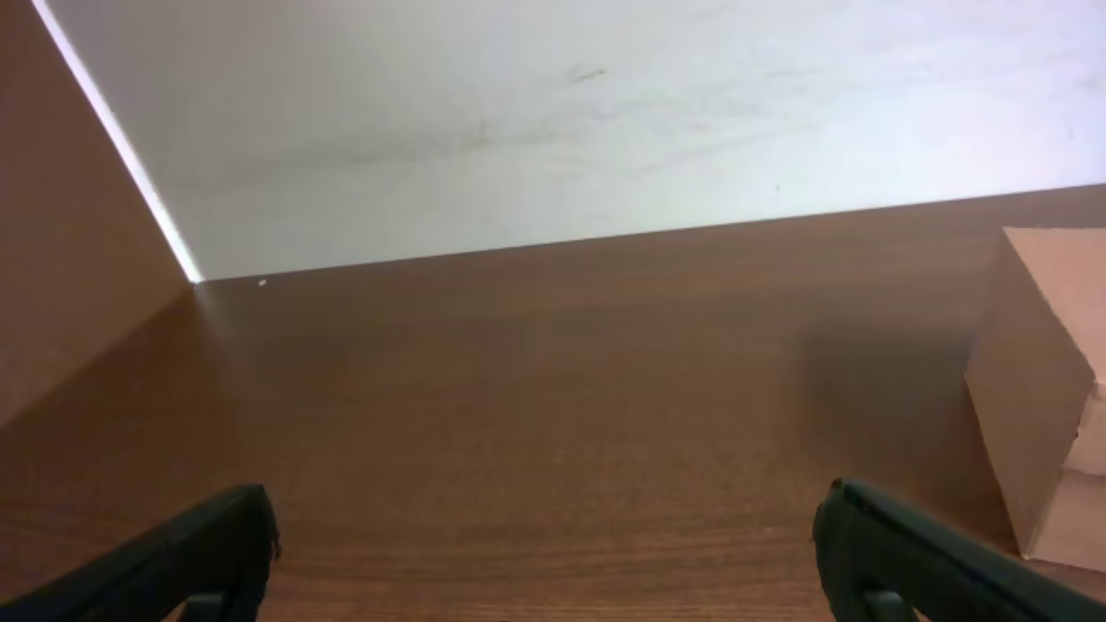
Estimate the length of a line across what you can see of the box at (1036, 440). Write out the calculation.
Real span: about 15.7 cm
Opposite edges: (1036, 230), (1036, 557)
Span in pixels = 557 - 230 = 327 px
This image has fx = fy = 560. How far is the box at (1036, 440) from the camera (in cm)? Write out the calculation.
Distance = focal length * real span / span in pixels = 560 * 15.7 / 327 = 26.9 cm
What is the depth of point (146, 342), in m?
0.574
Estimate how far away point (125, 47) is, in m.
0.577
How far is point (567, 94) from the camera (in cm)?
55.7
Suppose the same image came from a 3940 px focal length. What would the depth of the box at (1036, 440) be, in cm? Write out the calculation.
Distance = focal length * real span / span in pixels = 3940 * 15.7 / 327 = 189.2 cm
